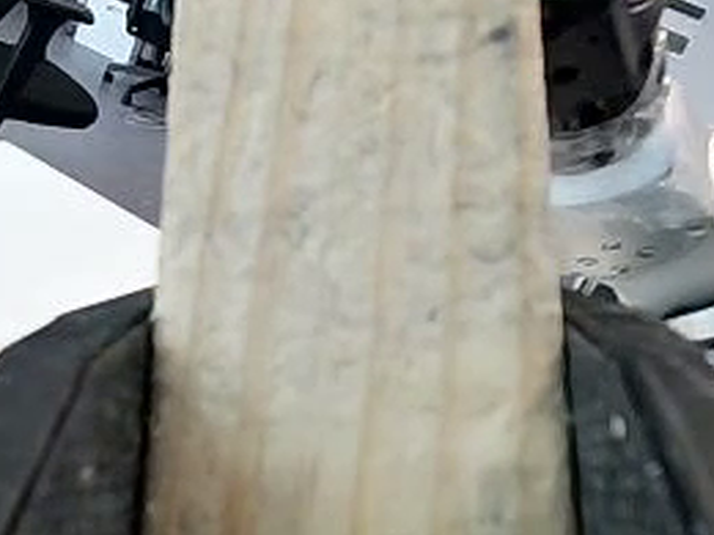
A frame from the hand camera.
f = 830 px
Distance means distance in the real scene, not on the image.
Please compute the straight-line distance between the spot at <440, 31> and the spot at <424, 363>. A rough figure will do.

Best guess: 34 millimetres.

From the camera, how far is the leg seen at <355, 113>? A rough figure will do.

85 millimetres from the camera.

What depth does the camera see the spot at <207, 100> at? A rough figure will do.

It's about 86 millimetres away.

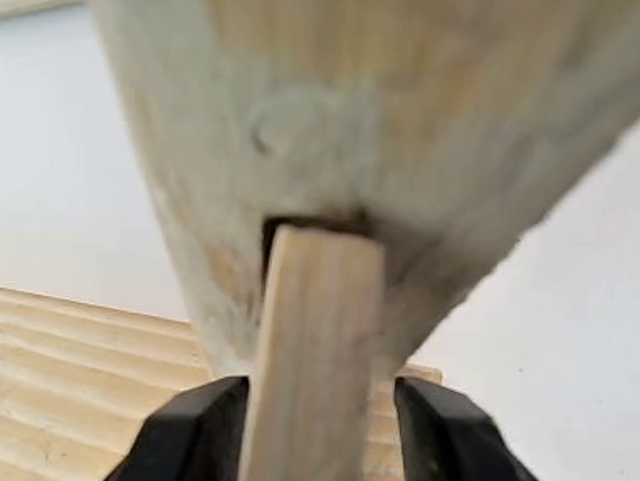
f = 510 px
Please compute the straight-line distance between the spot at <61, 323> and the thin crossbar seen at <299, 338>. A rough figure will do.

Best guess: 110 millimetres.

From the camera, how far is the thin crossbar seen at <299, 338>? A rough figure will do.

65 millimetres from the camera.

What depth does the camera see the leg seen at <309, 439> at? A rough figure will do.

It's about 60 millimetres away.

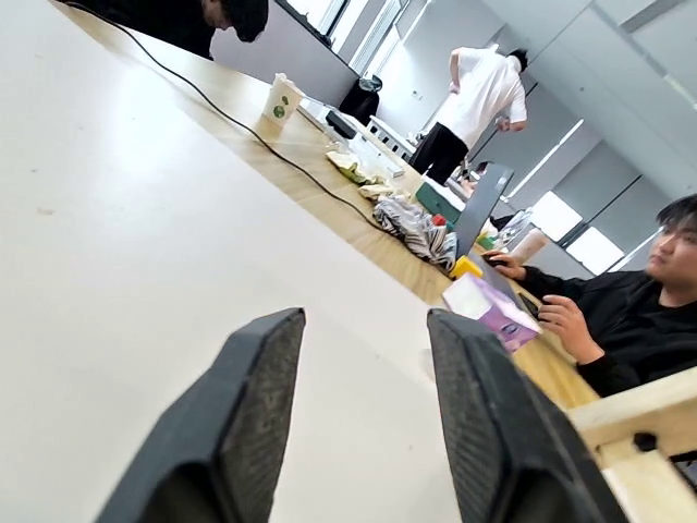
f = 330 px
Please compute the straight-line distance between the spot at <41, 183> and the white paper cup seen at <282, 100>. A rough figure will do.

Best guess: 647 millimetres.

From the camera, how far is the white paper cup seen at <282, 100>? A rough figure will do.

756 millimetres from the camera.

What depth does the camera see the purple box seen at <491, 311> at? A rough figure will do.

It's about 501 millimetres away.

